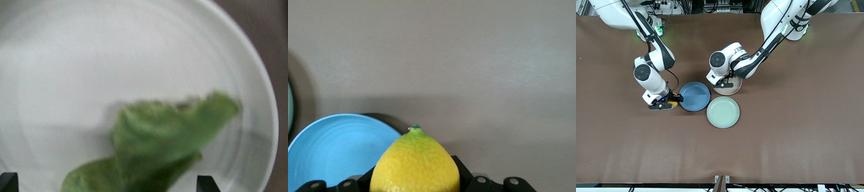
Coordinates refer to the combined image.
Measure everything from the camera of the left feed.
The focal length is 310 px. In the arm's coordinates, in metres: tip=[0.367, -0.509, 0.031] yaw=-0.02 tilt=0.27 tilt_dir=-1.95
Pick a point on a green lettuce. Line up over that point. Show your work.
Green lettuce: at (144, 167)
Going straight down, the gripper lands at: (111, 173)
Gap right in the image ≈ 0.019 m
Gap up in the image ≈ 0.007 m
Image right, in the arm's axes = (cos(yaw), sin(yaw)) = (cos(-0.02), sin(-0.02)) = (1.000, -0.020)
Image up, in the arm's axes = (-sin(yaw), cos(yaw)) = (0.020, 1.000)
Move = gap right × image right + gap up × image up = 0.019 × (1.000, -0.020) + 0.007 × (0.020, 1.000) = (0.019, 0.007) m
New position = tip + move = (0.367, -0.509) + (0.019, 0.007) = (0.386, -0.502) m
Distance to move = √(0.019² + 0.007²) = 0.02025 m
Lined up before the move (within 0.02 m)? 0.02025 ≥ 0.02, so no
